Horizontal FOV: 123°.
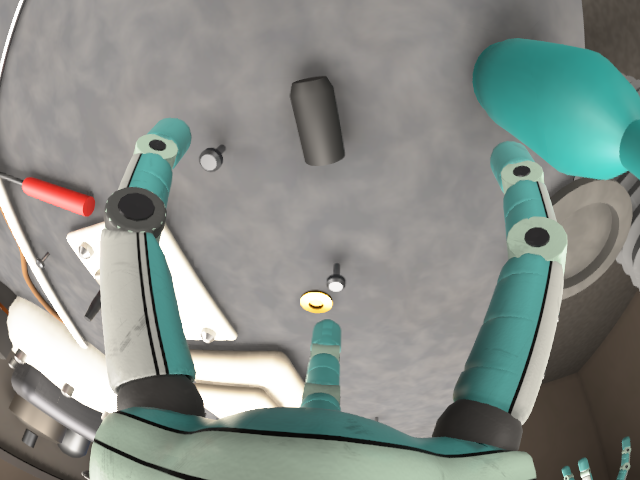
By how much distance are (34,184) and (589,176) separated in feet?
1.959

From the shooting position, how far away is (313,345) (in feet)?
0.536

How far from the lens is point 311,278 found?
1.225 ft

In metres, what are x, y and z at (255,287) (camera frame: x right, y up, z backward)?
(-0.088, -0.064, -0.393)

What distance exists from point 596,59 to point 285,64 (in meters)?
0.228

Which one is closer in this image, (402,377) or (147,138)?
(147,138)

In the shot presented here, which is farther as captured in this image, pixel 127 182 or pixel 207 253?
pixel 207 253

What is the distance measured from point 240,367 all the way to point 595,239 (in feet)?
1.959

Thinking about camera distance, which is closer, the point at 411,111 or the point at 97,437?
the point at 97,437

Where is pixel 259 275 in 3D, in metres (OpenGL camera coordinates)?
(-0.078, -0.046, -0.378)

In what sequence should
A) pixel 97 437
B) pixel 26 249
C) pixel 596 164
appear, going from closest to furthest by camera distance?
pixel 97 437 < pixel 596 164 < pixel 26 249

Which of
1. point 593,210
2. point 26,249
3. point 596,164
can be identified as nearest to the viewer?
point 596,164

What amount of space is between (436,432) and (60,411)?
3.711 feet

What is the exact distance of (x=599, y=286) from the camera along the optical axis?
4.661 ft

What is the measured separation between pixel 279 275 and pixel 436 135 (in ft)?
0.813

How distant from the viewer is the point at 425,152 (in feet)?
0.851

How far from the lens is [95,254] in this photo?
362 mm

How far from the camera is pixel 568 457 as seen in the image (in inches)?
63.92

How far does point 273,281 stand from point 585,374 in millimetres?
3741

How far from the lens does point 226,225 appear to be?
0.331 meters

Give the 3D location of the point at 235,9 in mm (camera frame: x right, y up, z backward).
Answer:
(-71, 193, -189)

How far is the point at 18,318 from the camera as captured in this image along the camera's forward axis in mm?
511

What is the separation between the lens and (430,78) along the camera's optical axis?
0.216m
